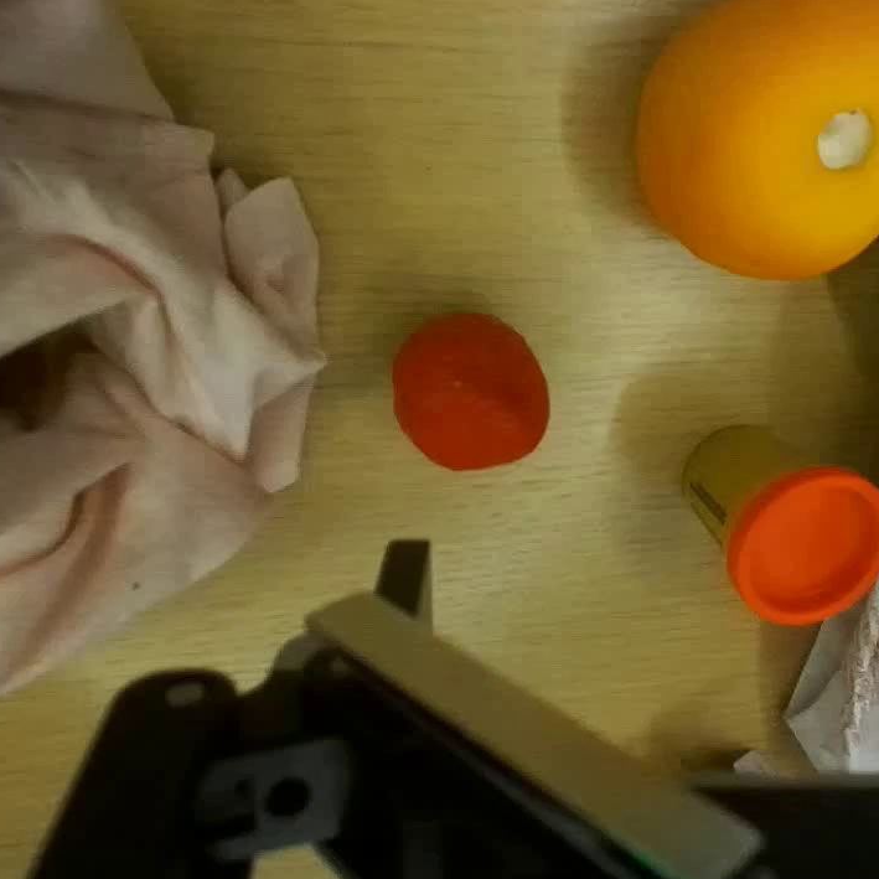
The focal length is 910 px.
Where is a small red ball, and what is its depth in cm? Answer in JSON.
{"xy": [469, 392], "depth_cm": 23.7}
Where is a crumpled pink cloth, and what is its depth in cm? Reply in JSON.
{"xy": [82, 454], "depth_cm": 20.7}
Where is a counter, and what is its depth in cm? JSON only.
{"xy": [304, 97], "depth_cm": 23.9}
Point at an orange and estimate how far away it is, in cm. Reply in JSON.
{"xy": [776, 132], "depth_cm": 20.8}
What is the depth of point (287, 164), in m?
0.245
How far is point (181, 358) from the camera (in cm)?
21.2
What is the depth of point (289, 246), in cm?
23.9
